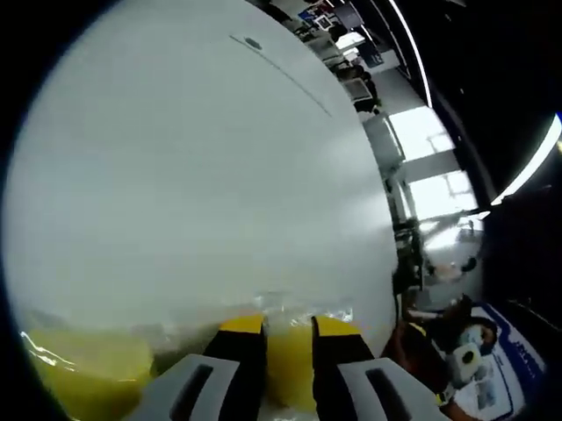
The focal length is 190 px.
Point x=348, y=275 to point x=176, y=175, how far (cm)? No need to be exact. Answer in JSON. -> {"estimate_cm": 24}
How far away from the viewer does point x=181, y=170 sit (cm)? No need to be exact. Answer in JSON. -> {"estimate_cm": 10}
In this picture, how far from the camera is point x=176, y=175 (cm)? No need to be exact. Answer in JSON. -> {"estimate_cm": 10}
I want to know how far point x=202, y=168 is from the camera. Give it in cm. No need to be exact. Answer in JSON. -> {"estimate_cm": 11}
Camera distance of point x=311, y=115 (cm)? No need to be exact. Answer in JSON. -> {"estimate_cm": 28}
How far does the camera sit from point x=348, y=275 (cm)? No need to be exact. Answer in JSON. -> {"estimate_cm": 25}
